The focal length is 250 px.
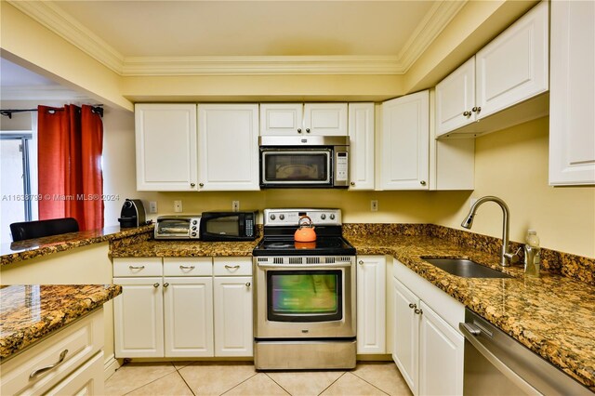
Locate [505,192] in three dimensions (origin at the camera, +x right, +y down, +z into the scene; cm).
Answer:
(135, -3, 163)

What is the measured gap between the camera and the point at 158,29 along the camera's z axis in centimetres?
167

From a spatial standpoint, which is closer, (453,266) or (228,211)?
(453,266)

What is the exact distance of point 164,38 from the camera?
1766mm

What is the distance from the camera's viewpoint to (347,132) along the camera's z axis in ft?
7.14

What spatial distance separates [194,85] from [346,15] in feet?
4.15

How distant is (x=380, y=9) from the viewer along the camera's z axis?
1504mm

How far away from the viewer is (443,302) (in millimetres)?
1200

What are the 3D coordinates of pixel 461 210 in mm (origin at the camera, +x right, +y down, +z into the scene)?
(1332, 102, 2039)

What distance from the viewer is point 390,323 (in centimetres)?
191

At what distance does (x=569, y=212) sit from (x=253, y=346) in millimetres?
2079

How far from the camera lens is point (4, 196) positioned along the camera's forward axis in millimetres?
2801

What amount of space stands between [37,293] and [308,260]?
1.39 meters

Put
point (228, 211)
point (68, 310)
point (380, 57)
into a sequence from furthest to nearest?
point (228, 211) → point (380, 57) → point (68, 310)

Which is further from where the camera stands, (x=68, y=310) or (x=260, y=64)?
(x=260, y=64)

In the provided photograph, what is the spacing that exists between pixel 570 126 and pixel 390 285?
54.7 inches

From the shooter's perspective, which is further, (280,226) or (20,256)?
(280,226)

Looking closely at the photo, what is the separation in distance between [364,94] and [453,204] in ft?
3.91

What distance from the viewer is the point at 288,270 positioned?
185 centimetres

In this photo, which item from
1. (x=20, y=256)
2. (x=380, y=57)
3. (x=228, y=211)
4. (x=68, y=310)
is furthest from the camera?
(x=228, y=211)

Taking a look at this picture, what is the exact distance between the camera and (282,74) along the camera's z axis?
2.04 m

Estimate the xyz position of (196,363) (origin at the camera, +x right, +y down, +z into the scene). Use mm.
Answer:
(-798, 1306, 1988)

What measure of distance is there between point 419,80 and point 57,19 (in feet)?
7.74
